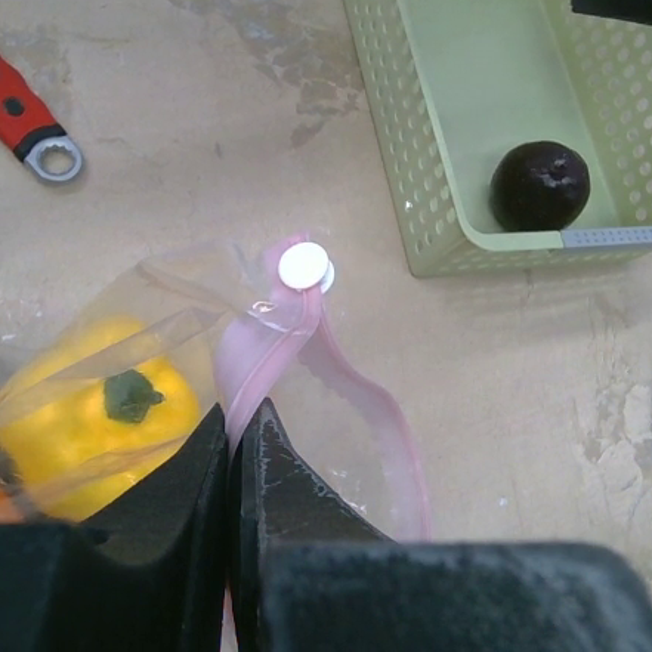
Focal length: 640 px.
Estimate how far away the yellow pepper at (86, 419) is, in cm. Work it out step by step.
Physical span ≈ 6.7 cm
Endpoints: (18, 472), (166, 359)
Span in pixels = √((166 − 18)² + (472 − 359)²) = 186 px
Depth = focal length × physical span / span in pixels = 640 × 6.7 / 186 = 23.1 cm
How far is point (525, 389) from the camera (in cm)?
42.7
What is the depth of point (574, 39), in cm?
52.5
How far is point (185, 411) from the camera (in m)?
0.243
